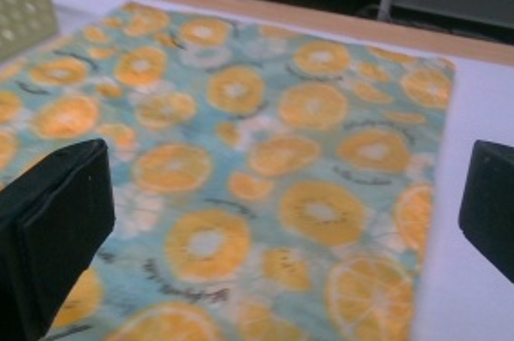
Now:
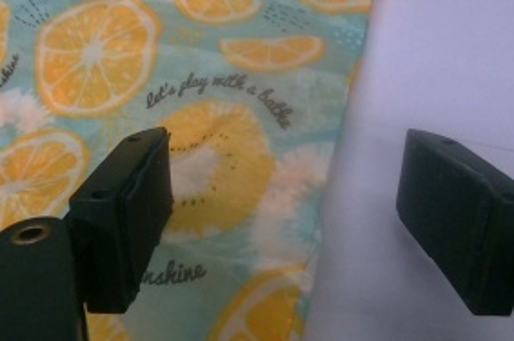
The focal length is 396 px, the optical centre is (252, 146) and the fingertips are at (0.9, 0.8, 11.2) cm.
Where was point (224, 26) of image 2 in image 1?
[377, 104]
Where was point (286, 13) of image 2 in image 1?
[405, 104]
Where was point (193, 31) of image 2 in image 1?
[365, 104]
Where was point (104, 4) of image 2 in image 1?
[315, 86]
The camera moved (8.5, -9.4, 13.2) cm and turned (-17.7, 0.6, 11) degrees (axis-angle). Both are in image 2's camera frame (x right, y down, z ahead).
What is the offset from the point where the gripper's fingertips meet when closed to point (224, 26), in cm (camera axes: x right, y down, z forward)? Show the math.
Match in image 1: (377, 104)
Lens distortion: small
Corrected for the turn = (377, 104) rotated by (17.7, -0.6, -11) degrees = (360, -53)
Disparity in x = 360 - 224 = 136 px
Pixels from centre = 360 - 252 = 108 px
Depth = (focal length * move right - pixels from centre * move ahead) / disparity = (396 * 8.5 - 108 * 13.2) / 136 = (3366 - 1425.6) / 136 = 1940.4 / 136 = 14.3 cm
Right of the camera = (x - centre x) * depth / focal length = (224 - 252) * 14.3 / 396 = -1.0 cm
Down from the camera = (y - centre y) * depth / focal length = (26 - 146) * 14.3 / 396 = -4.3 cm
From the fingertips = (right, down, depth) - fingertips = (-1.0, -4.3, 14.3) - (0.9, 0.8, 11.2) = (-1.9, -5.1, 3.1) cm
Between the fingers? no
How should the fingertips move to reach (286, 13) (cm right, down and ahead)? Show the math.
Match in image 1: (405, 104)
Lens distortion: small
Corrected for the turn = (405, 104) rotated by (17.7, -0.6, -11) degrees = (391, -59)
Disparity in x = 391 - 286 = 105 px
Pixels from centre = 391 - 252 = 139 px
Depth = (focal length * move right - pixels from centre * move ahead) / disparity = (396 * 8.5 - 139 * 13.2) / 105 = (3366 - 1834.8) / 105 = 1531.2 / 105 = 14.6 cm
Right of the camera = (x - centre x) * depth / focal length = (286 - 252) * 14.6 / 396 = 1.3 cm
Down from the camera = (y - centre y) * depth / focal length = (13 - 146) * 14.6 / 396 = -4.9 cm
From the fingertips = (right, down, depth) - fingertips = (1.3, -4.9, 14.6) - (0.9, 0.8, 11.2) = (0.4, -5.7, 3.4) cm
Between the fingers? no
